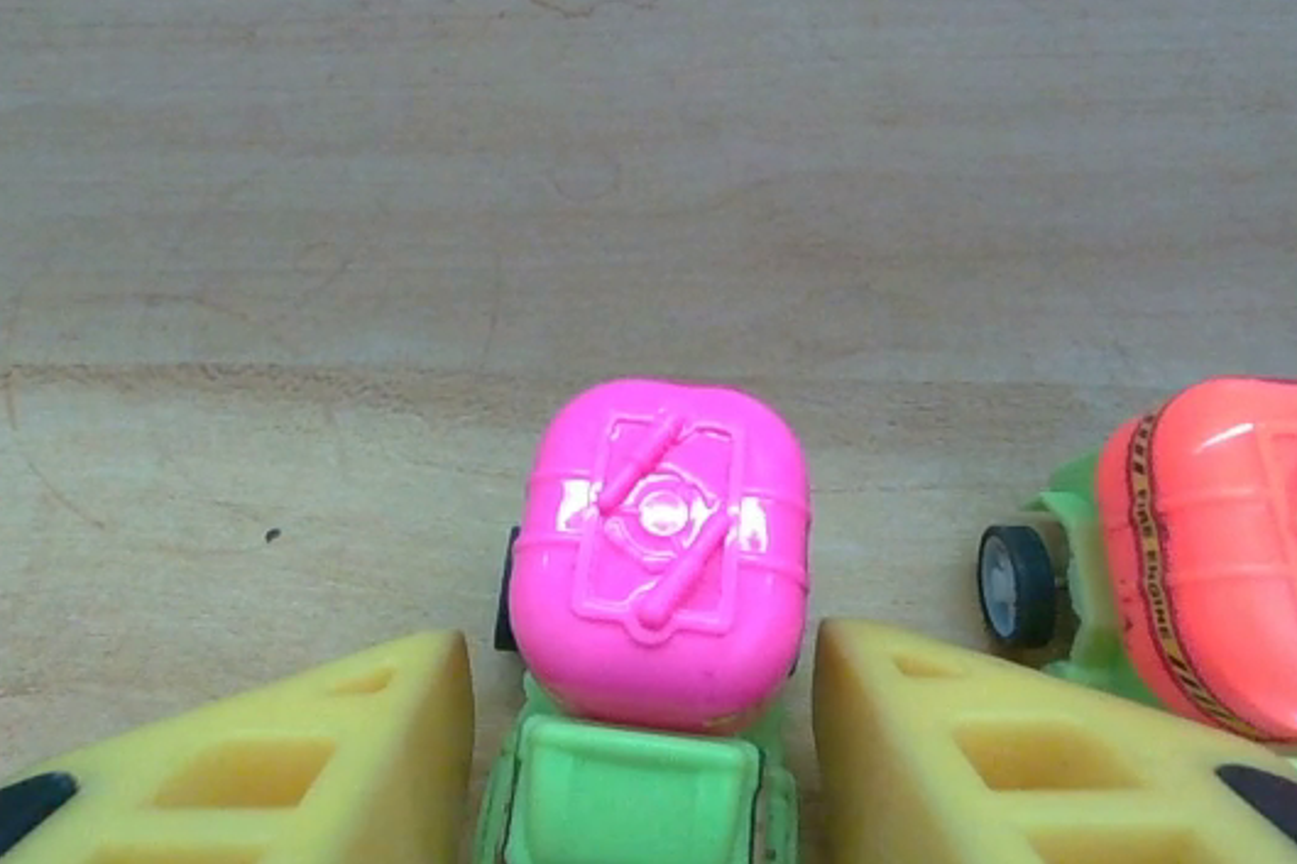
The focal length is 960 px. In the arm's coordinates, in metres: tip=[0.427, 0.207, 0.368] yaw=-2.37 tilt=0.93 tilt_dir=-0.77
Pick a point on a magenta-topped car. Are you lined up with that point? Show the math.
Magenta-topped car: at (661, 551)
Going straight down, the gripper lands at: (643, 668)
Offset right in the picture ≈ 0.002 m
Offset up in the picture ≈ 0.005 m
Picture right, in the arm's axes = (cos(yaw), sin(yaw)) = (cos(-2.37), sin(-2.37)) = (-0.717, -0.697)
Picture up, in the arm's axes = (-sin(yaw), cos(yaw)) = (0.697, -0.717)
Move = offset right × picture right + offset up × picture up = 0.002 × (-0.717, -0.697) + 0.005 × (0.697, -0.717) = (0.002, -0.005) m
Target = tip + move = (0.427, 0.207) + (0.002, -0.005) = (0.429, 0.202) m
Length of the move = √(0.002² + (-0.005)²) = 0.005 m
Lined up (within 0.02 m)? 0.005 < 0.02, so yes
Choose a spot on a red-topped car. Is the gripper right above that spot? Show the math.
Red-topped car: at (1266, 551)
Going straight down, the gripper lands at: (643, 668)
Offset right in the picture ≈ 0.050 m
Offset up in the picture ≈ 0.004 m
Picture right, in the arm's axes = (cos(yaw), sin(yaw)) = (cos(-2.37), sin(-2.37)) = (-0.717, -0.697)
Picture up, in the arm's axes = (-sin(yaw), cos(yaw)) = (0.697, -0.717)
Move = offset right × picture right + offset up × picture up = 0.050 × (-0.717, -0.697) + 0.004 × (0.697, -0.717) = (-0.033, -0.038) m
Target = tip + move = (0.427, 0.207) + (-0.033, -0.038) = (0.394, 0.169) m
Length of the move = √((-0.033)² + (-0.038)²) = 0.050 m
Lined up (within 0.02 m)? 0.050 ≥ 0.02, so no
